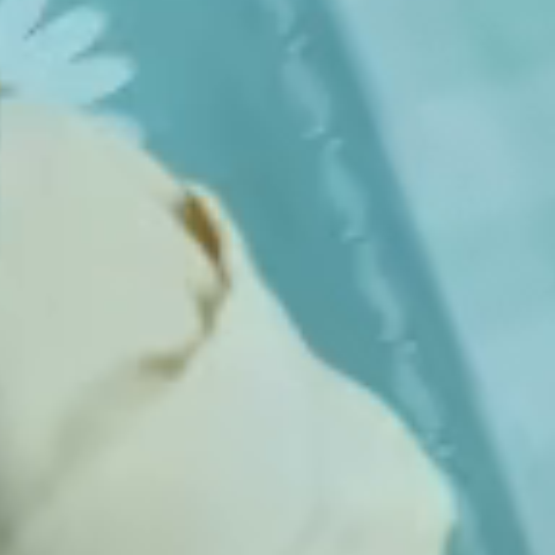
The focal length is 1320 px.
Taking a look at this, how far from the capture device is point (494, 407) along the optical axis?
0.432 metres

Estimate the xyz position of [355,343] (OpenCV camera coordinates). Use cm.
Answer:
(2.4, 2.1, 42.6)

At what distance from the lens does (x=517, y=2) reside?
44.4 cm

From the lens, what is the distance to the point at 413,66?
43.7 cm

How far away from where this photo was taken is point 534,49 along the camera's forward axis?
1.455 feet

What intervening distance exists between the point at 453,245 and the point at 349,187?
3.8 centimetres

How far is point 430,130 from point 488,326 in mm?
65

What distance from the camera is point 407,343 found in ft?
1.407

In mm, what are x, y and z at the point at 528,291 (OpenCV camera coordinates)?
(79, 5, 437)

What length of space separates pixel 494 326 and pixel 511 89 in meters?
0.076

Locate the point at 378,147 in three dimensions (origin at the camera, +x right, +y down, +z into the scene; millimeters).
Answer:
(32, -41, 433)

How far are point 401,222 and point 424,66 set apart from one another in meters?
0.051

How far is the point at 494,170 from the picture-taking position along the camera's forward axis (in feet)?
1.437

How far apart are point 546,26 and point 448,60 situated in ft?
0.110

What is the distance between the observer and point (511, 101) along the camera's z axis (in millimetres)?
441

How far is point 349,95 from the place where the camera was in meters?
0.433

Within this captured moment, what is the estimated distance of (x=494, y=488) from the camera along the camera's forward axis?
42.9cm

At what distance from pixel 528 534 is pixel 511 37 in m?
0.159
